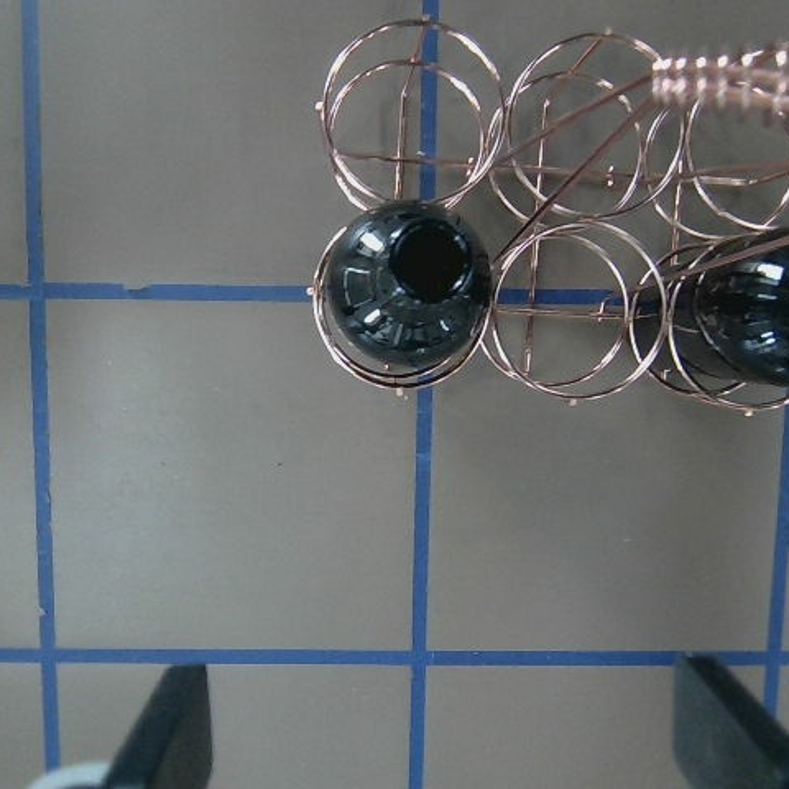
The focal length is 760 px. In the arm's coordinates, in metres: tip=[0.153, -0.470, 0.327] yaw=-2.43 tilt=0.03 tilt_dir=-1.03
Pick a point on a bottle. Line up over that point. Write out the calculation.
Bottle: pixel (406, 280)
Where the gripper would land: (397, 455)
Error right in the image ≈ -0.002 m
Error up in the image ≈ 0.089 m
Image right, in the arm's axes = (cos(yaw), sin(yaw)) = (cos(-2.43), sin(-2.43)) = (-0.757, -0.653)
Image up, in the arm's axes = (-sin(yaw), cos(yaw)) = (0.653, -0.757)
Move = error right · image right + error up · image up = -0.002 · (-0.757, -0.653) + 0.089 · (0.653, -0.757) = (0.060, -0.066) m
Target = tip + move = (0.153, -0.470) + (0.060, -0.066) = (0.213, -0.536) m
Distance to move = √(0.060² + (-0.066)²) = 0.089 m
Lined up already (within 0.02 m)? 0.089 ≥ 0.02, so no
